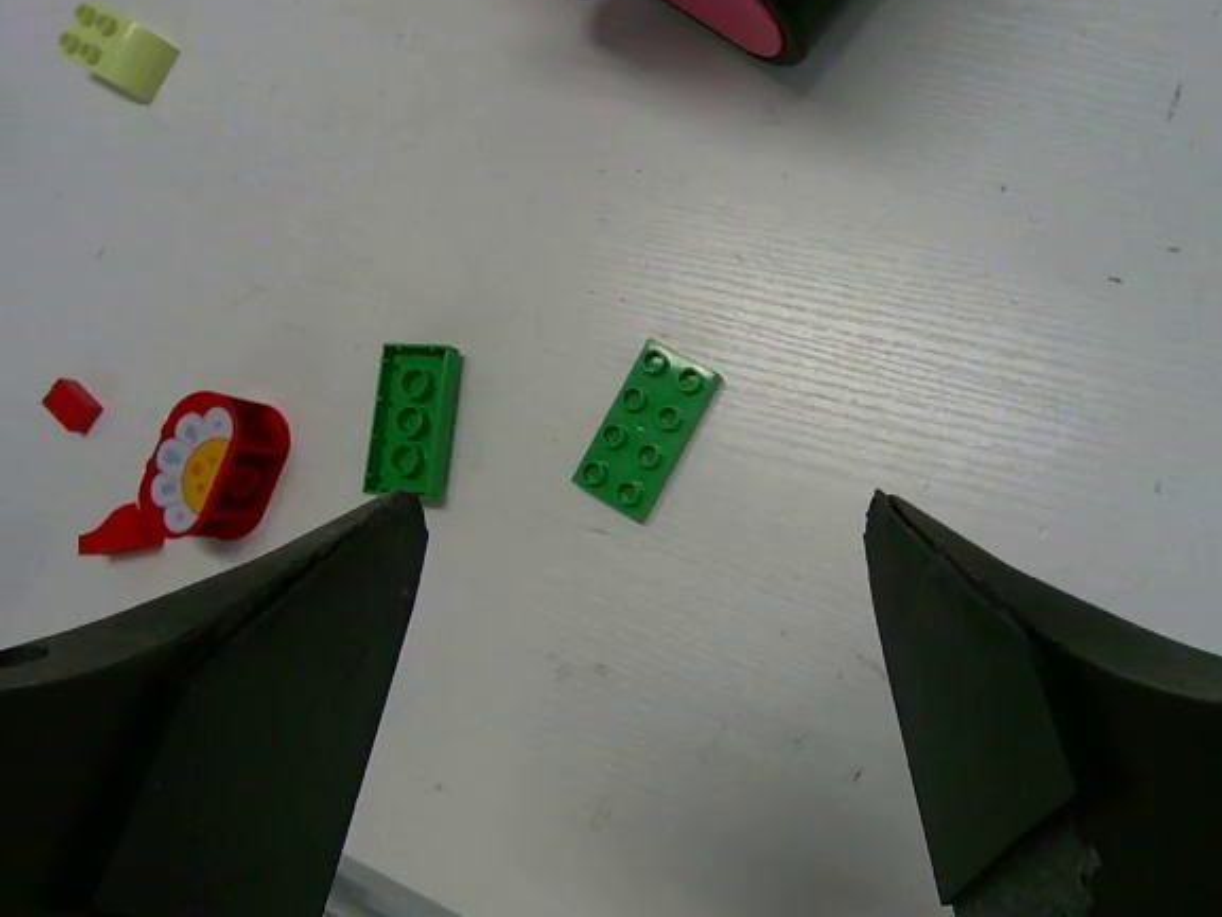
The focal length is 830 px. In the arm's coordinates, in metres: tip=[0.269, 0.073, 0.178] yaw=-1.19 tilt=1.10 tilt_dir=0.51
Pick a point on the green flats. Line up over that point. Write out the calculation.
Green flats: pixel (414, 423)
Where the gripper would land: (775, 552)
Offset right in the image ≈ -0.149 m
Offset up in the image ≈ 0.054 m
Image right, in the arm's axes = (cos(yaw), sin(yaw)) = (cos(-1.19), sin(-1.19)) = (0.372, -0.928)
Image up, in the arm's axes = (-sin(yaw), cos(yaw)) = (0.928, 0.372)
Move = offset right * image right + offset up * image up = -0.149 * (0.372, -0.928) + 0.054 * (0.928, 0.372) = (-0.005, 0.158) m
New position = tip + move = (0.269, 0.073) + (-0.005, 0.158) = (0.264, 0.231) m
Length of the move = sqrt((-0.005)^2 + 0.158^2) = 0.158 m
Lined up already (within 0.02 m)? 0.158 >= 0.02, so no
